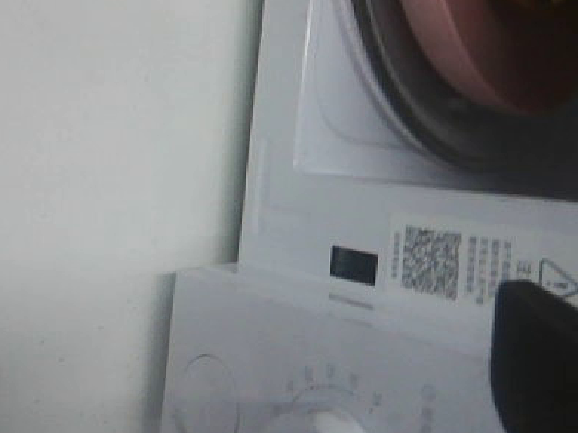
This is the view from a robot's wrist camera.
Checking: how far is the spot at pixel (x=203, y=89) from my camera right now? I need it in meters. Around 0.329 m
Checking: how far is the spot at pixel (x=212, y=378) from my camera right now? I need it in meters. Around 0.292 m
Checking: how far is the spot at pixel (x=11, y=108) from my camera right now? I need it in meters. Around 0.267 m
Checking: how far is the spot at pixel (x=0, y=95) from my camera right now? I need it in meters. Around 0.263 m
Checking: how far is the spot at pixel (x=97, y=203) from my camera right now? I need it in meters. Around 0.300 m
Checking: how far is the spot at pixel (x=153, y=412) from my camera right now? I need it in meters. Around 0.339 m
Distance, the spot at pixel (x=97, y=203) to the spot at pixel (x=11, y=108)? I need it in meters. Around 0.054 m
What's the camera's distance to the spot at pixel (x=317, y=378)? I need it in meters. Around 0.255 m
